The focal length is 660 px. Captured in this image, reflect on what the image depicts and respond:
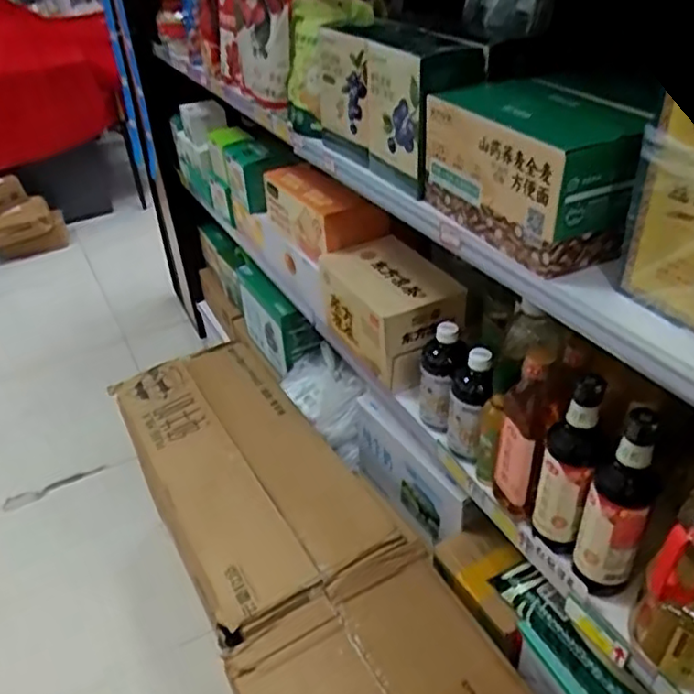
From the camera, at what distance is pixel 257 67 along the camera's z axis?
3.665ft

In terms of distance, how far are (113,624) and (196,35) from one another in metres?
1.366

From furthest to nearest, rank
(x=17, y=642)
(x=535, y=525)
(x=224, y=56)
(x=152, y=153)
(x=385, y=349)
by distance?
(x=152, y=153)
(x=17, y=642)
(x=224, y=56)
(x=385, y=349)
(x=535, y=525)

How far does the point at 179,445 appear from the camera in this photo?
1.256 metres

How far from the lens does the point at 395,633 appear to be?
93.6 centimetres

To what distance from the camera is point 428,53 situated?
0.750 m

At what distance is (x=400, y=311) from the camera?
1031 millimetres

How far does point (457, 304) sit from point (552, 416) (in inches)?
12.23

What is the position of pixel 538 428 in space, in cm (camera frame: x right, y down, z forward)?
(22.2, 9.4, 75.7)

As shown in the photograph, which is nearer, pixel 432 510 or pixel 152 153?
pixel 432 510

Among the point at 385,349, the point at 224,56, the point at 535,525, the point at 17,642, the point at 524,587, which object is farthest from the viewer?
the point at 17,642

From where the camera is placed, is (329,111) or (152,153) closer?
(329,111)

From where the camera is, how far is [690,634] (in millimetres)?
642

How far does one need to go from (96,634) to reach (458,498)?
100.0cm

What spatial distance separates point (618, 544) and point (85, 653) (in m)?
1.296

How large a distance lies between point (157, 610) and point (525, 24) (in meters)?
1.361

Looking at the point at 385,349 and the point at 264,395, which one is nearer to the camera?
the point at 385,349

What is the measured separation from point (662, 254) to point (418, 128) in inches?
13.42

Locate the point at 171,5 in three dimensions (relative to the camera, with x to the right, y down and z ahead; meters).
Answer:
(-0.422, -0.822, 1.578)

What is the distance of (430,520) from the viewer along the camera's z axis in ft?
3.812

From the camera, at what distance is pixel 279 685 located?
884mm

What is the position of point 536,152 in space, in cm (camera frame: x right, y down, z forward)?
(17.9, -18.4, 61.9)

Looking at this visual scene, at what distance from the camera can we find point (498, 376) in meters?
0.834
